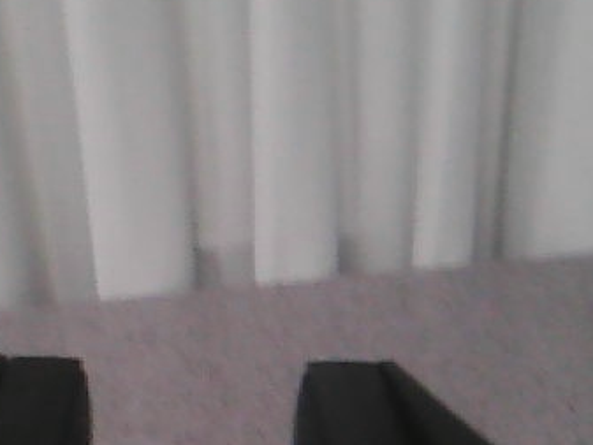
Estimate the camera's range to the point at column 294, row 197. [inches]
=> 27 inches
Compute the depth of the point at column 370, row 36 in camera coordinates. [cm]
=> 66 centimeters
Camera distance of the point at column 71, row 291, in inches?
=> 29 inches
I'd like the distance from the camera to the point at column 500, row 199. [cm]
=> 75 centimeters
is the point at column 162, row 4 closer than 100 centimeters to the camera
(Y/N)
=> Y
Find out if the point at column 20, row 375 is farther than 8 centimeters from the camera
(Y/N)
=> Y
